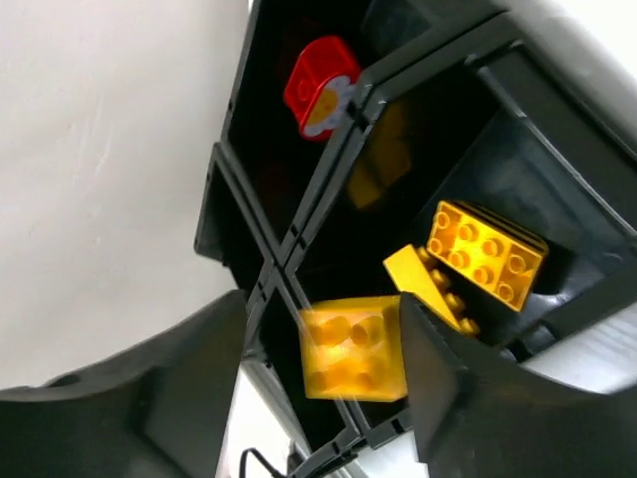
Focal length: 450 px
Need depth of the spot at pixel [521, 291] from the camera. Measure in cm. 20.5 cm
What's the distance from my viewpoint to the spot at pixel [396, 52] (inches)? 7.3 in
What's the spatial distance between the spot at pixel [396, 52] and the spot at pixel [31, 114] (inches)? 15.8 in
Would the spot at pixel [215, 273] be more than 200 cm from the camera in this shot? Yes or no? no
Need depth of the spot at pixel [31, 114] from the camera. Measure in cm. 43.9 cm
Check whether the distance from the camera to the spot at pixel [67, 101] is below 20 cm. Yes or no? no
